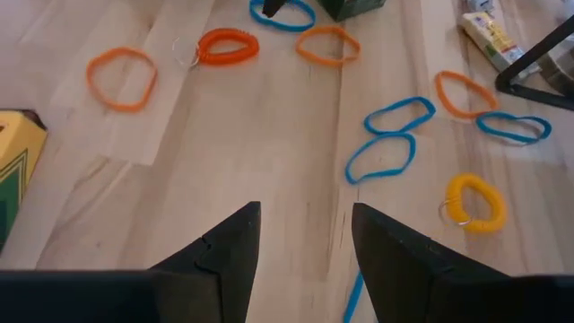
Question: How far sideways must you move the gripper to be aligned with the orange coil seen at x=221, y=34 (mm)? Positive means right.
Answer: -71

Question: How far must the jaws travel forward to reach the level of the orange coil seen at x=221, y=34 (mm)?
Answer: 205

Question: In the eye-in-hand camera, how far vertically is the orange coil seen at x=221, y=34 from the gripper's approach line (mm)? Use signs: + is down.
Answer: -73

